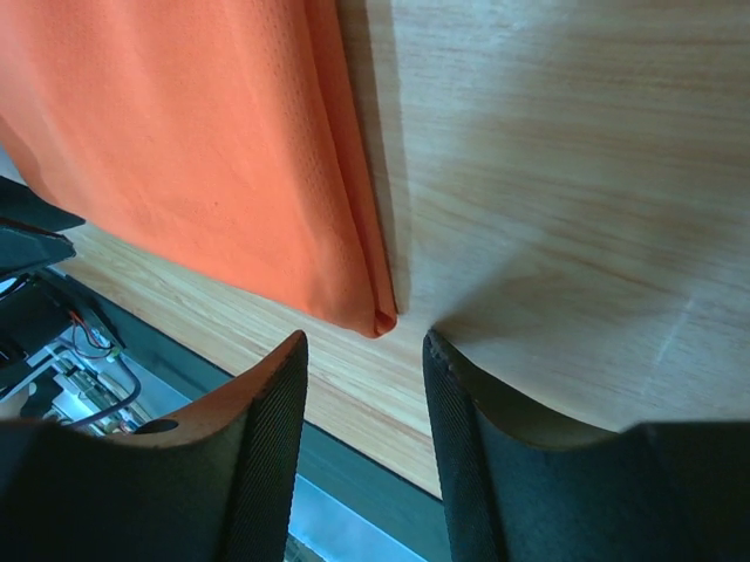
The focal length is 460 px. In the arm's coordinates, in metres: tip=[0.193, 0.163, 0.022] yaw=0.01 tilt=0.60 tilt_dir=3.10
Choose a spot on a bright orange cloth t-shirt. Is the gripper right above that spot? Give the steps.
Bright orange cloth t-shirt: at (189, 125)
Spot straight below the gripper: (367, 339)
Offset right in the image ≈ -0.056 m
Offset up in the image ≈ 0.062 m
Image right, in the arm's axes = (cos(yaw), sin(yaw)) = (cos(0.01), sin(0.01)) = (1.000, 0.010)
Image up, in the arm's axes = (-sin(yaw), cos(yaw)) = (-0.010, 1.000)
Move = offset right × image right + offset up × image up = -0.056 × (1.000, 0.010) + 0.062 × (-0.010, 1.000) = (-0.057, 0.061) m
Goal = tip + move = (0.193, 0.163) + (-0.057, 0.061) = (0.136, 0.224) m
Length of the move = √((-0.057)² + 0.061²) = 0.083 m
Lined up (within 0.02 m)? 0.083 ≥ 0.02, so no
